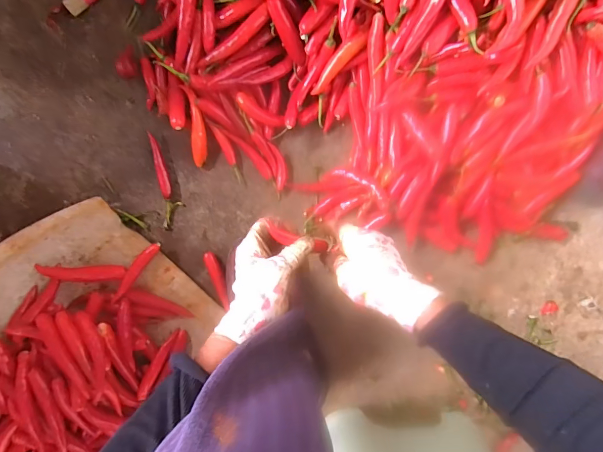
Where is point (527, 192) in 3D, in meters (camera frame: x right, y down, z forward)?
(0.299, -0.045, 0.517)

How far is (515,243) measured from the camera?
0.547 metres

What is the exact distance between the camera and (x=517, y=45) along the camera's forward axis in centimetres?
42.5

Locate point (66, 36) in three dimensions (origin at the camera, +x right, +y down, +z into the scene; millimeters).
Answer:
(-325, -261, 499)

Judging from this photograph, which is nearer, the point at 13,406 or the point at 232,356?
the point at 232,356

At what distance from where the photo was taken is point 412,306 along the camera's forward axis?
1.123ft

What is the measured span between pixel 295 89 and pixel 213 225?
0.221 metres

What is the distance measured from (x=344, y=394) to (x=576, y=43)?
0.539 m

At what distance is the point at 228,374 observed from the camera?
261 millimetres

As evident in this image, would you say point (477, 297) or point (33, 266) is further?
point (477, 297)

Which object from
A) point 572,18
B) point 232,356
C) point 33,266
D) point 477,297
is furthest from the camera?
point 477,297

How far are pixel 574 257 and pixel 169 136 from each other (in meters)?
0.603

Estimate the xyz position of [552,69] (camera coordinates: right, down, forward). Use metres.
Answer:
(0.284, -0.177, 0.444)

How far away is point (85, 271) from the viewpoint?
0.501m

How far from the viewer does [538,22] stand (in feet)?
1.424

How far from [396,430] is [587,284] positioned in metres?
0.345

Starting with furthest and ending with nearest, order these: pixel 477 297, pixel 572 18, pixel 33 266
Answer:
pixel 477 297, pixel 33 266, pixel 572 18

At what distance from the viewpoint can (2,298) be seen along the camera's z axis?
1.565 ft

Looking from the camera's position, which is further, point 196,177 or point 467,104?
point 196,177

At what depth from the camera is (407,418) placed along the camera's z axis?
1.830ft

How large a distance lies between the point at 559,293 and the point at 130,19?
712 millimetres

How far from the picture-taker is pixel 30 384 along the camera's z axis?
450 mm

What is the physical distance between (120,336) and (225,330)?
23.9 centimetres
